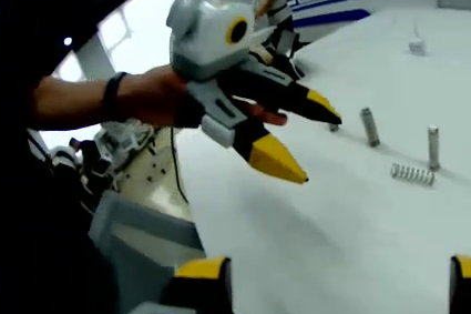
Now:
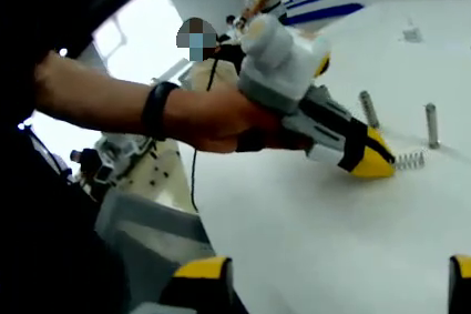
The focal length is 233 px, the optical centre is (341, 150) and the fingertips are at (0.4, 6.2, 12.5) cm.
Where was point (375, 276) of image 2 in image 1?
[373, 287]
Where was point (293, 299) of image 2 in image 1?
[290, 302]
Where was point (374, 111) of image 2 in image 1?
[375, 129]
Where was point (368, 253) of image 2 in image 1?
[366, 265]
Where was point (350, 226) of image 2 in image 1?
[351, 237]
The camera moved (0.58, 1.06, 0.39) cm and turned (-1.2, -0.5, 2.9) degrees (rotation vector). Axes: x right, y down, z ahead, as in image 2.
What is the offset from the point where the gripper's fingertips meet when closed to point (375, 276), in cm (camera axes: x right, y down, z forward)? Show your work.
Same point in image 1: (373, 287)
Lens distortion: too large to triangulate
Depth ≈ 18.3 cm
Right of the camera ≈ 2.9 cm
Down from the camera ≈ 11.1 cm
From the fingertips = (right, down, depth) - fingertips = (2.9, 11.1, 18.3) - (0.4, 6.2, 12.5) = (2.5, 4.9, 5.8) cm
Would the fingertips close on that exact spot? no
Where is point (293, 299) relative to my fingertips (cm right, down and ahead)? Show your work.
Same point in image 1: (290, 302)
Lens distortion: too large to triangulate
Depth ≈ 18.7 cm
Right of the camera ≈ -4.7 cm
Down from the camera ≈ 14.2 cm
From the fingertips = (right, down, depth) - fingertips = (-4.7, 14.2, 18.7) - (0.4, 6.2, 12.5) = (-5.1, 8.0, 6.2) cm
Would the fingertips close on that exact spot? no
